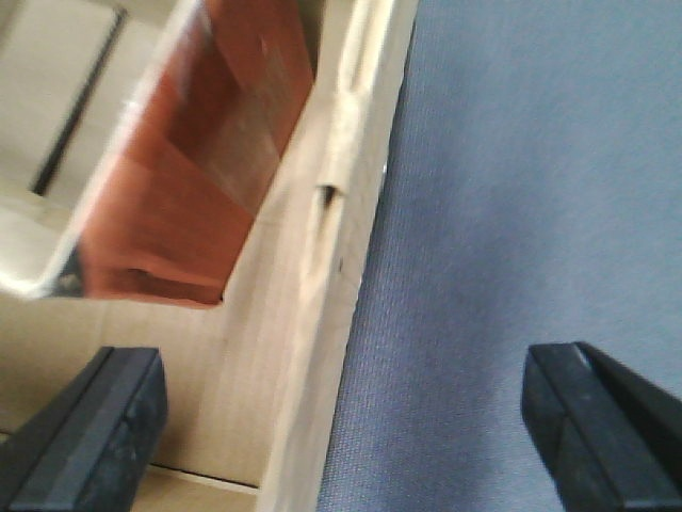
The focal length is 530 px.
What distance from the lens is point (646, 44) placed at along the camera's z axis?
0.324m

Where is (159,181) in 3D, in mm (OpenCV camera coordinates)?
(-65, -20, 190)

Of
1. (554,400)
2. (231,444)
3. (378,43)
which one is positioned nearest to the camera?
(554,400)

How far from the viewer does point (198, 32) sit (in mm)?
190

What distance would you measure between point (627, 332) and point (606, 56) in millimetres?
167

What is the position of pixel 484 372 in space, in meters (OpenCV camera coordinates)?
(0.082, 0.077, 0.300)

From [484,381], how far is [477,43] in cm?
21.1

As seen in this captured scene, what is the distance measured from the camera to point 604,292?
0.300 metres

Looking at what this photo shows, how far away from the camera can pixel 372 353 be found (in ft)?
1.011

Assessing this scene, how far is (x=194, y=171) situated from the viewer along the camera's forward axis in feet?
0.716

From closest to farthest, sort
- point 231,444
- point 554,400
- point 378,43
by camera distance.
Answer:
point 554,400
point 378,43
point 231,444

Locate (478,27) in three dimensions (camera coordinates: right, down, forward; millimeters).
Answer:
(89, -136, 342)

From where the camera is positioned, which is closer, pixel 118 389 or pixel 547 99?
pixel 118 389

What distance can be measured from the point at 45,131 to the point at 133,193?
0.213 meters

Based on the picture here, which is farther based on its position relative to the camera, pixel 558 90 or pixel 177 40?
pixel 558 90

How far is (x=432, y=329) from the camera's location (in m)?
0.308

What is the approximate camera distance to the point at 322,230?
5.61 inches

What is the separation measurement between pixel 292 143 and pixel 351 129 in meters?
0.202

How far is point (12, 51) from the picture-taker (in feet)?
1.216

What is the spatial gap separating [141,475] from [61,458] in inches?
0.91

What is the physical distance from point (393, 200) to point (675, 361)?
0.181m

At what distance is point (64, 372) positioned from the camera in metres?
0.317
